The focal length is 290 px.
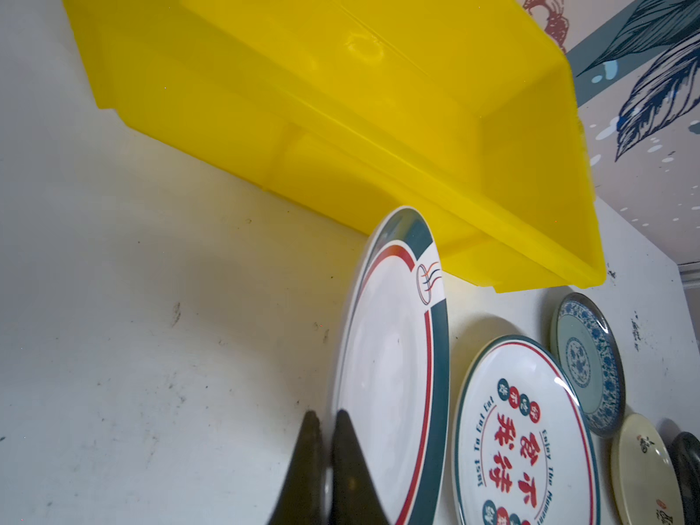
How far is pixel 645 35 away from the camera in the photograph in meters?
0.369

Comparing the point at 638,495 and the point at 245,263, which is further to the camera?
the point at 638,495

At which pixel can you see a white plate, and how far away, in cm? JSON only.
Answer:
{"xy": [392, 363], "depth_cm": 17.1}

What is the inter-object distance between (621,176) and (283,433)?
26.55 inches

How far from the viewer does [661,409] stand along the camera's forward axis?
49.5cm

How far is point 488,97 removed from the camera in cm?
36.2

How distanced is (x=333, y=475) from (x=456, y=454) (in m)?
0.198

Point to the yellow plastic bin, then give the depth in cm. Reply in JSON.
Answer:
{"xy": [360, 91], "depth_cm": 28.1}

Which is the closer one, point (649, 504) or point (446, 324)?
point (446, 324)

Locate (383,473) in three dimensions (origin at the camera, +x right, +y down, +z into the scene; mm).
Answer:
(16, 98, 151)

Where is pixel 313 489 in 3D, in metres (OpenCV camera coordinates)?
(-0.008, 0.046, 0.065)

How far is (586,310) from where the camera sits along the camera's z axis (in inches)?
16.46

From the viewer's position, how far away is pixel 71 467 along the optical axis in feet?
0.414

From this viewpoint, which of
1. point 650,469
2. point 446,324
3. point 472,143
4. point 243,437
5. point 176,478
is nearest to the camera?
point 176,478

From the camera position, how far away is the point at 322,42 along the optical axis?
0.268 m

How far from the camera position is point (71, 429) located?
0.129 metres

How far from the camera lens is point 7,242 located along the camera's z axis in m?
0.128

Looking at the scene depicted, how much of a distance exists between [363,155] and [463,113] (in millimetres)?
283

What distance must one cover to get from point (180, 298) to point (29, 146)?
0.350 feet
